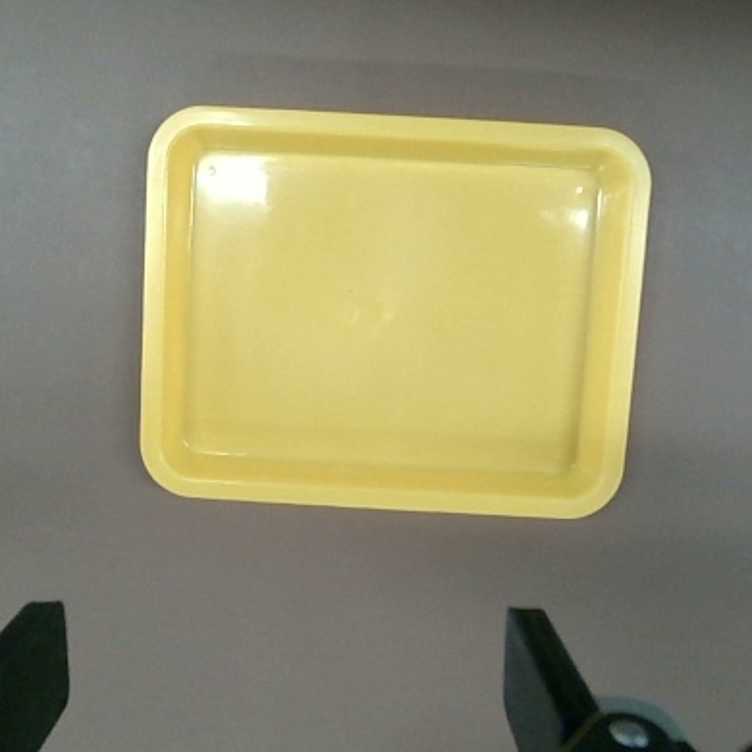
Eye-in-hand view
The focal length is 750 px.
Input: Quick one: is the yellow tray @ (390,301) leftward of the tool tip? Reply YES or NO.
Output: NO
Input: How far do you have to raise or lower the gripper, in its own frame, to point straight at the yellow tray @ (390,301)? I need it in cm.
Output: 5.2 centimeters up
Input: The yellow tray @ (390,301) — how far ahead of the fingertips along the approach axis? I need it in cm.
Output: 37.4 centimeters
